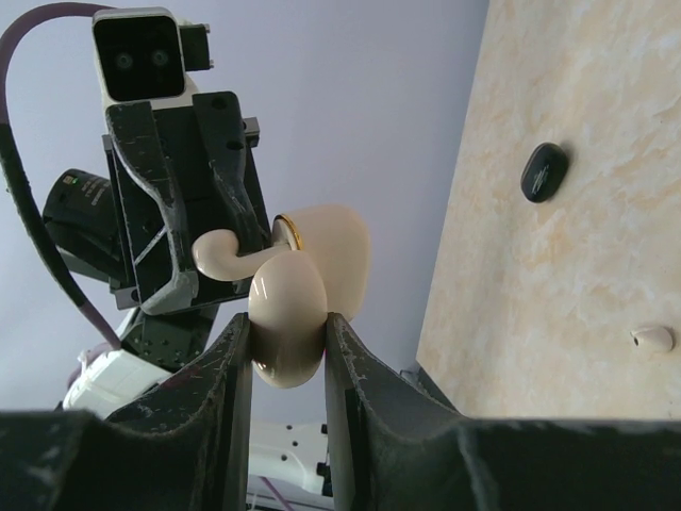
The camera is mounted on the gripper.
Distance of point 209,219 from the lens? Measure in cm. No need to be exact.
21 centimetres
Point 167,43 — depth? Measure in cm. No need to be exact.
23 centimetres
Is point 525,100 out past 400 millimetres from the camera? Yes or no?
yes
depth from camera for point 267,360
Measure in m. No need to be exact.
0.13 metres
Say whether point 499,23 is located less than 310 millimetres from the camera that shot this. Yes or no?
no
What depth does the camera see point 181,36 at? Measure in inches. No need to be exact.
9 inches
